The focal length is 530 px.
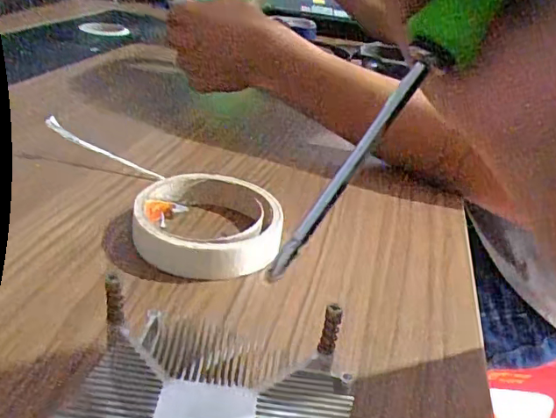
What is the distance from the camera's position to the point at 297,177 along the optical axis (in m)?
0.428

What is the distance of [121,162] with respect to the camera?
0.384 metres

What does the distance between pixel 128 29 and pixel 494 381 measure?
76.6cm

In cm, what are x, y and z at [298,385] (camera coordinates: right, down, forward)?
(0.7, 5.8, 17.3)

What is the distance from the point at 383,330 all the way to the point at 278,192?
0.173m

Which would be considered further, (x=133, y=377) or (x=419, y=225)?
(x=419, y=225)

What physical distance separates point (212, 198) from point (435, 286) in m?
0.153

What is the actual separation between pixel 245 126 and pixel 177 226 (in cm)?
21.0

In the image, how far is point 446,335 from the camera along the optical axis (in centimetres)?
27.6

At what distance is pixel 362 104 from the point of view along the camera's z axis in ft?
1.456

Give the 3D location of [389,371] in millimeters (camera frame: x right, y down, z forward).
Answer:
(52, 75, 243)

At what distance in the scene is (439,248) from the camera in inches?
13.99

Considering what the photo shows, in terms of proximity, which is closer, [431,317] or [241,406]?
[241,406]

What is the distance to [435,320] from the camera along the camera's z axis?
11.39 inches

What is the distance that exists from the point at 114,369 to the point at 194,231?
0.580 feet

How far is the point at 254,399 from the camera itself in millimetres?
165

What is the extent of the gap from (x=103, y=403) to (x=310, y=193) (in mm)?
279

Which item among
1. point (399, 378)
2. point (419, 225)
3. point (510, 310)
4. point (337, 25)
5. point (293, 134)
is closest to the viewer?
point (399, 378)

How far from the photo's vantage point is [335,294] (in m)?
0.298

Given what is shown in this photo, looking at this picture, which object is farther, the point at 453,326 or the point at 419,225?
the point at 419,225

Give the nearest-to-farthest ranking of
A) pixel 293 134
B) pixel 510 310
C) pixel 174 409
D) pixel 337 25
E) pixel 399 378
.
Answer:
pixel 174 409 → pixel 399 378 → pixel 293 134 → pixel 510 310 → pixel 337 25

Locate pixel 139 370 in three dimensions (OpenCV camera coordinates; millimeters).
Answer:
(-45, 52, 169)

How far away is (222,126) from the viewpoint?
540mm
